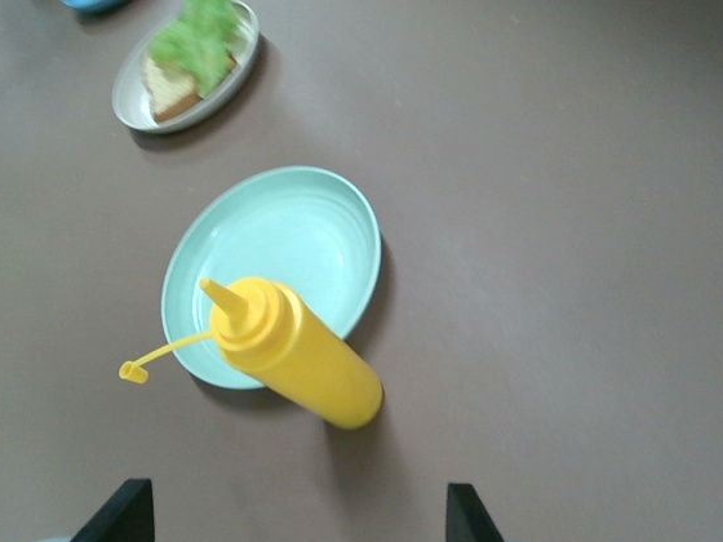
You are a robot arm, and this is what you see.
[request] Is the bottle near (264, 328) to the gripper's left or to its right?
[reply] left
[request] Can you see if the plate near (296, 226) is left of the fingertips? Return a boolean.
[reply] true
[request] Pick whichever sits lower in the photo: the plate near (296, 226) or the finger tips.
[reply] the finger tips
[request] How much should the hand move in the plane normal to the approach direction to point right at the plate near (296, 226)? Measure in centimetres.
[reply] left by 2cm, then up by 10cm
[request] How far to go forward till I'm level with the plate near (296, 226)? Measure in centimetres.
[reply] ~28cm
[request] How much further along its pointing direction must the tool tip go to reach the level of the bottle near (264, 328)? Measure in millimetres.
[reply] ~64mm
